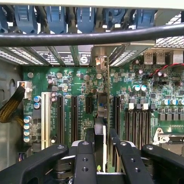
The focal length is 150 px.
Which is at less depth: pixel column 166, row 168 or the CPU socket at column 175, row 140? pixel column 166, row 168
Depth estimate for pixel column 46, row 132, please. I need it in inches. 8.2
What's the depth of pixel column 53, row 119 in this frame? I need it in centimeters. 21.8
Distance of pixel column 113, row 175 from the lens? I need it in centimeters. 7.9
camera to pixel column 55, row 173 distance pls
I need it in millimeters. 95
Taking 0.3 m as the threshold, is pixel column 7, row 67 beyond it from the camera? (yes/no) no
